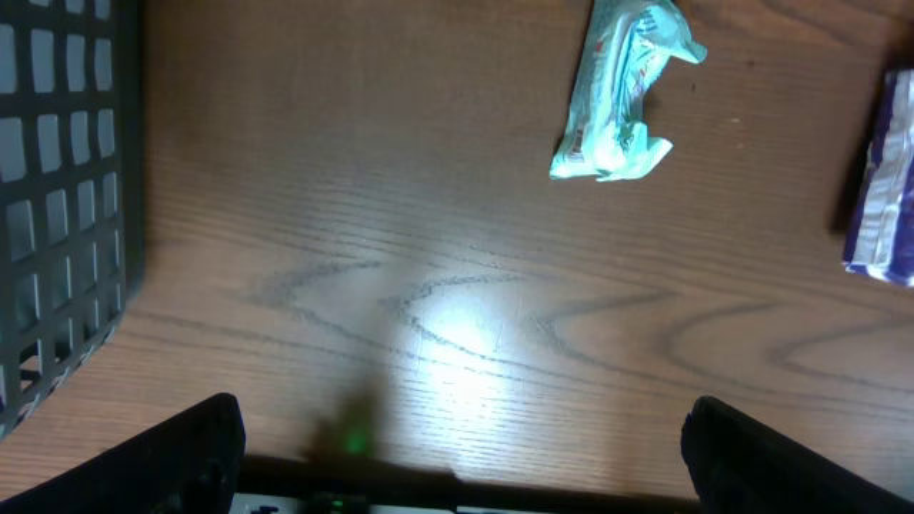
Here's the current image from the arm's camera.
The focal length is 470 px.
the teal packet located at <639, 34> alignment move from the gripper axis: 9.5 centimetres to the right, 7.1 centimetres up
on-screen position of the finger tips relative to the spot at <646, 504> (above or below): above
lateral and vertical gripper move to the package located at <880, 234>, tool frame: 27.5 centimetres to the right, 4.6 centimetres down
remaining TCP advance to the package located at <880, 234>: 20.7 centimetres
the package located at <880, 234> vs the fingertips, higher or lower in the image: higher
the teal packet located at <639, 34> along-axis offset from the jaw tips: 20.3 centimetres
